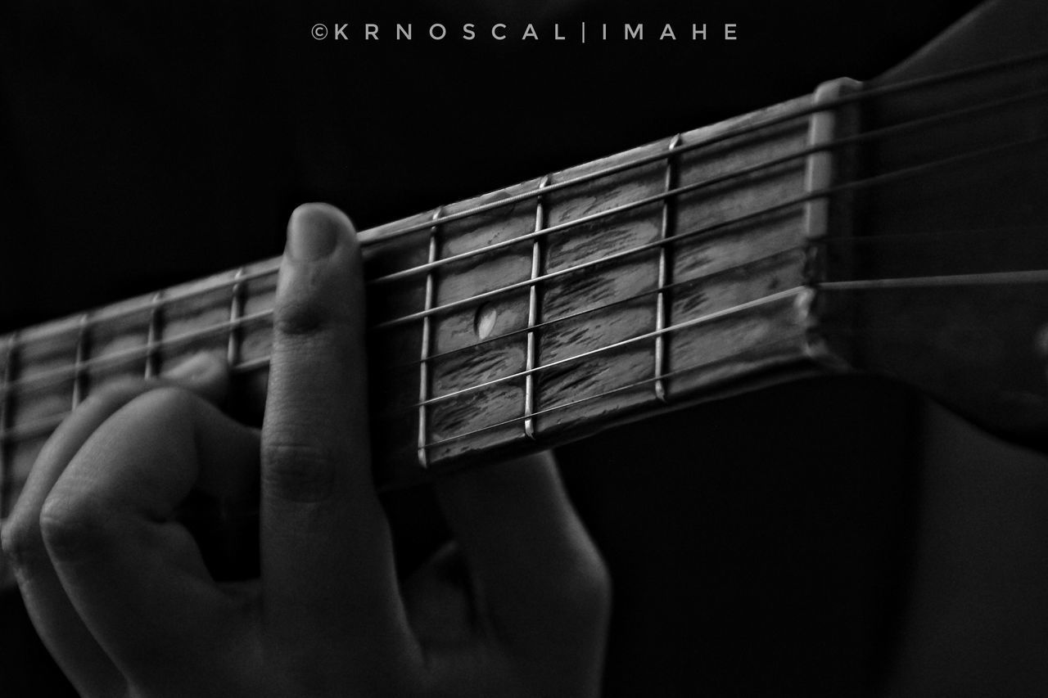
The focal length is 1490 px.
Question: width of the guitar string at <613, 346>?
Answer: Roughly 1 mm

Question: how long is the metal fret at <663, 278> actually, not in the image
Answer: Roughly 45 mm

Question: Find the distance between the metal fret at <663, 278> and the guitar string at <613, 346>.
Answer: Roughly 15 mm

